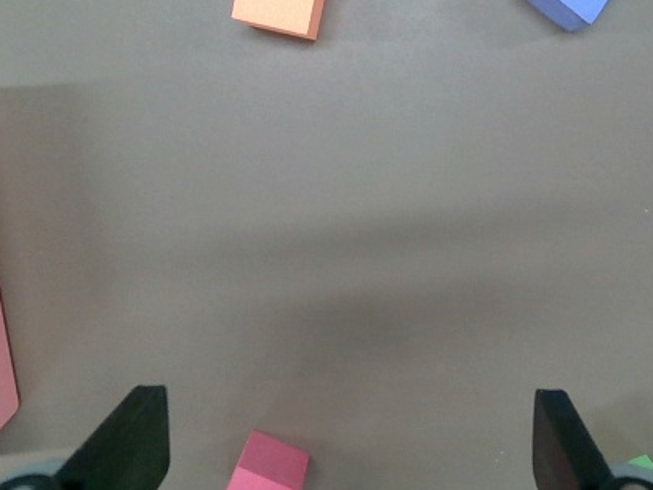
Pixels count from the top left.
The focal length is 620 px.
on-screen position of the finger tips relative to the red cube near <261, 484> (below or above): Above
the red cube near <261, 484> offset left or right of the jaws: 3.9 inches to the left
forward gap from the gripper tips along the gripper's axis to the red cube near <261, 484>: 13.1 inches
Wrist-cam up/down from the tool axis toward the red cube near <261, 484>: Down
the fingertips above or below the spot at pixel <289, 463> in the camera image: Above
